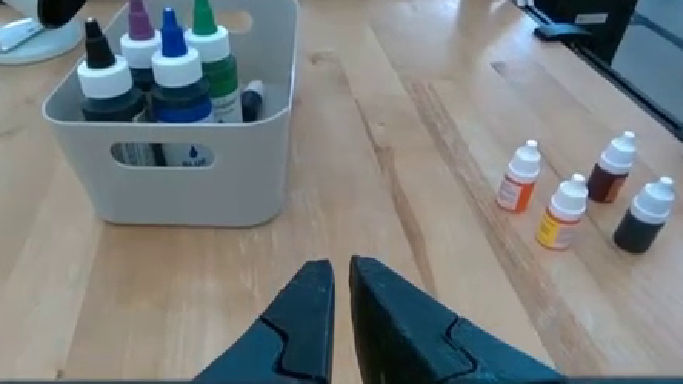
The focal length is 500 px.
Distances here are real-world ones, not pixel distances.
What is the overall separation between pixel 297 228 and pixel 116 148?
121 mm

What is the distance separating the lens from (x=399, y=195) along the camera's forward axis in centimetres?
34.9

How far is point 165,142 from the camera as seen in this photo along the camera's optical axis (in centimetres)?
26.2

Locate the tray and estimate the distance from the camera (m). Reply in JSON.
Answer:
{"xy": [254, 132], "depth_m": 0.266}

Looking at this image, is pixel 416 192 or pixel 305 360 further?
pixel 416 192

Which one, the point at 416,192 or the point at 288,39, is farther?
the point at 288,39

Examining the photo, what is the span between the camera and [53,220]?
0.313 metres

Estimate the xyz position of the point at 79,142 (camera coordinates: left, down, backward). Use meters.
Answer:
(0.144, -0.027, -0.260)

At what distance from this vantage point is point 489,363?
6.4 cm

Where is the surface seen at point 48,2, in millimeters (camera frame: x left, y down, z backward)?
(291, -189, -463)

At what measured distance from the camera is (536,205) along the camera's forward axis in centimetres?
34.8

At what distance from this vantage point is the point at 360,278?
0.094m

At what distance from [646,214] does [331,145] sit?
0.208 metres

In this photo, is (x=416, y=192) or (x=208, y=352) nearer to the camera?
(x=208, y=352)

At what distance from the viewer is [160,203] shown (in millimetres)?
299

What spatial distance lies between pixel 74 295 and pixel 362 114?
0.262 m

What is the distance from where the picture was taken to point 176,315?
0.264 meters

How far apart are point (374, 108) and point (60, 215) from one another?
0.263 meters
